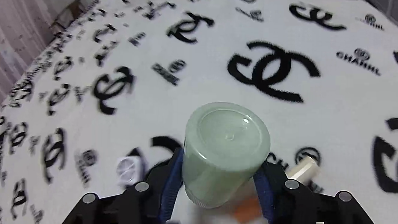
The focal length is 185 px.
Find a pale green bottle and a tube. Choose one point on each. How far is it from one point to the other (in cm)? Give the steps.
Pale green bottle: pixel (225, 153), depth: about 8.7 cm
Tube: pixel (303, 170), depth: about 14.3 cm
Gap across the image: about 7.9 cm
Depth gap = 14.3 - 8.7 = 5.6 cm
Straight-line distance = sqrt(gap across the image^2 + depth gap^2) = sqrt(7.9^2 + 5.6^2) = 9.7 cm
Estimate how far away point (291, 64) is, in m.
0.221
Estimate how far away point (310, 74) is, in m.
0.204
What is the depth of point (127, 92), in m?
0.271
